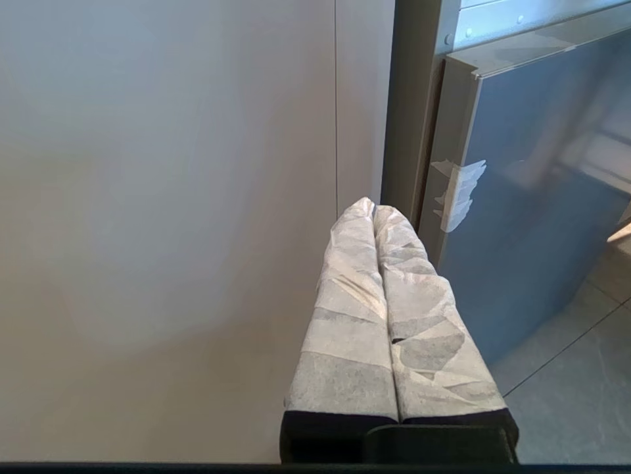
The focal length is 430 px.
Can you estimate how far the spot at pixel (452,36) is from the spot at pixel (31,41) in m? No need to be exact.
roughly 0.35 m

From the camera, how far is the spot at pixel (31,41) in m? No need to be exact.
roughly 0.26 m

Which is closest to the camera between the spot at pixel (167,389) and the spot at pixel (50,384)?
the spot at pixel (50,384)

How far is the spot at pixel (452,36) from me, looking through this camera in m? No need to be exact.
roughly 0.42 m

